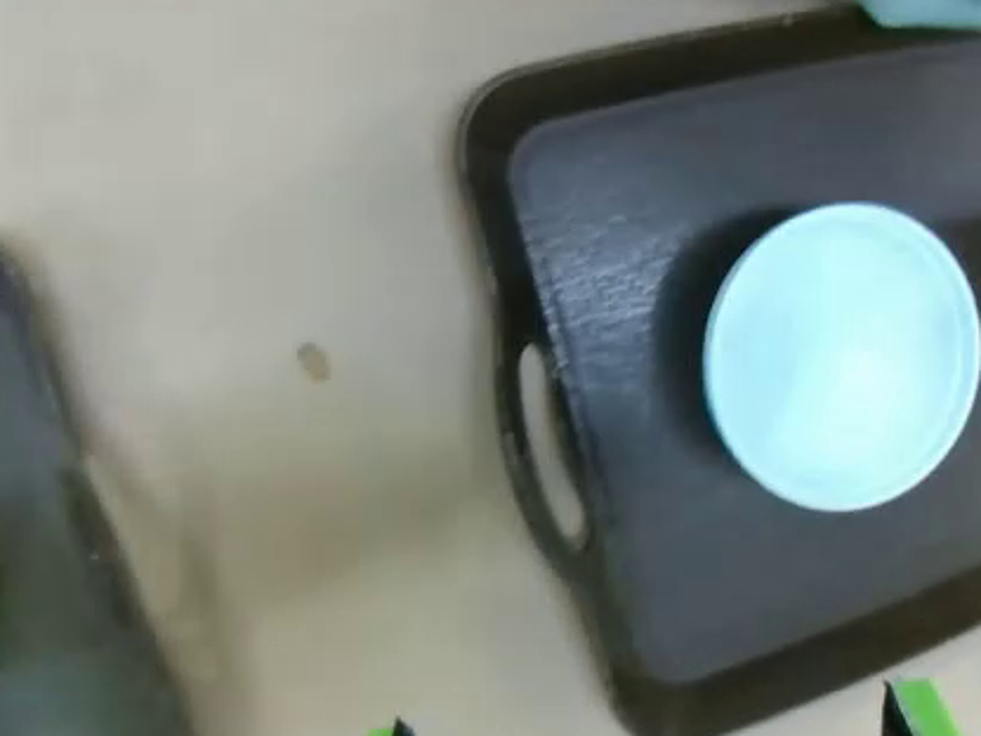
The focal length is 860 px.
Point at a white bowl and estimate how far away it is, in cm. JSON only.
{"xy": [840, 347], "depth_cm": 34.1}
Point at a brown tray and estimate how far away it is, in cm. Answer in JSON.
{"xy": [626, 171], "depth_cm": 34.7}
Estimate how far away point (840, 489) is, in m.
0.340
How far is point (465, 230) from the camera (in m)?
0.335
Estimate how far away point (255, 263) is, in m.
0.312
